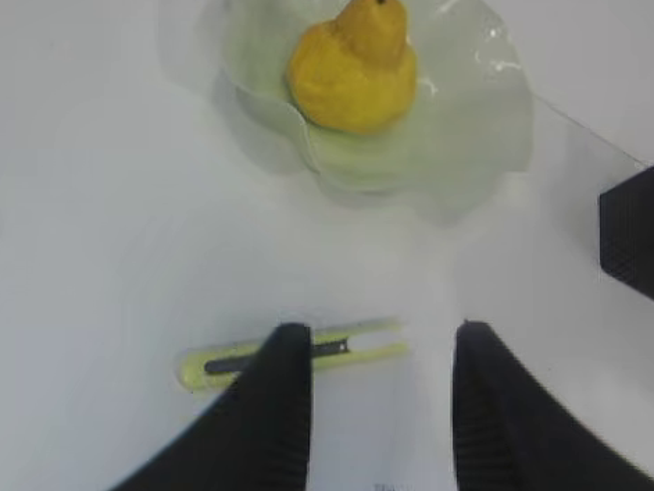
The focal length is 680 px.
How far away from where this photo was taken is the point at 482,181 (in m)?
0.40

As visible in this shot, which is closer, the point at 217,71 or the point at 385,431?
the point at 385,431

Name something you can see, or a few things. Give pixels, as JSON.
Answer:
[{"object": "slim yellow-green utility knife", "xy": [232, 363]}]

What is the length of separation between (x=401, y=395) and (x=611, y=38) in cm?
45.8

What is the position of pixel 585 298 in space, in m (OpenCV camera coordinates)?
(0.176, 0.036, 0.461)

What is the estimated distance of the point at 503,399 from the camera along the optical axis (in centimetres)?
9.1

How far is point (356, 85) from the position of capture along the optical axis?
36.0 centimetres

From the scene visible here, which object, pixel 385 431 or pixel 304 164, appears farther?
pixel 304 164

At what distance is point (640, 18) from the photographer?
0.68 m

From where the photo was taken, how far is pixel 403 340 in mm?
371

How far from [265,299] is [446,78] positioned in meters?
0.21

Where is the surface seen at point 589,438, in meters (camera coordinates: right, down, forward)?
(0.032, 0.023, 0.083)

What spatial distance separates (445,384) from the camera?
37.5cm

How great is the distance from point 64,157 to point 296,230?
11.8 cm

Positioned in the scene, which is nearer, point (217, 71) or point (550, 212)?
point (217, 71)

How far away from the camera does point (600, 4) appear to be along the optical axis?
653mm

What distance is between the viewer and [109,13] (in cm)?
36.6

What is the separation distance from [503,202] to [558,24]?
238 mm
